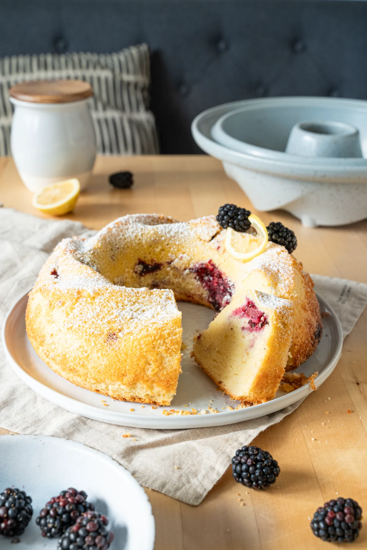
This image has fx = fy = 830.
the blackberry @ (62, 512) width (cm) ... 2
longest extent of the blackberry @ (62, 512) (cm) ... 3
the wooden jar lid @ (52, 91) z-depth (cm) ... 81
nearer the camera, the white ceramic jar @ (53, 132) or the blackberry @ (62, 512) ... blackberry
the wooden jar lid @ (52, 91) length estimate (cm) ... 8
